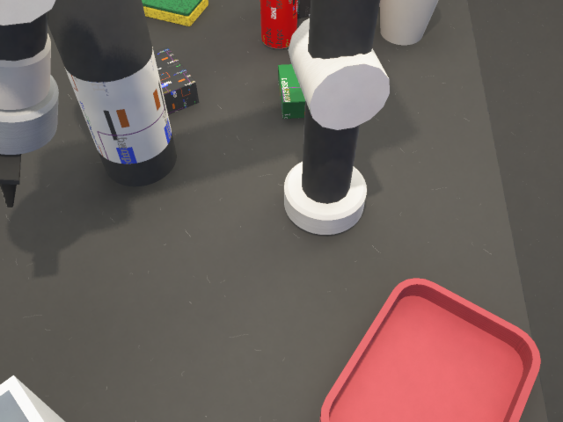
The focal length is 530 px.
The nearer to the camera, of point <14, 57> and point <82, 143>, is point <14, 57>.
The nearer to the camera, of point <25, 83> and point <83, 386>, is point <25, 83>.
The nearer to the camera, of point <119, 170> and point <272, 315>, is point <272, 315>.
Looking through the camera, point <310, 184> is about 55.7 cm away.
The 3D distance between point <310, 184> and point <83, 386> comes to 29.2 cm.
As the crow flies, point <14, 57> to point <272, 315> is 32.0 cm.
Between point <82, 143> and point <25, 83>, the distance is 31.9 cm.
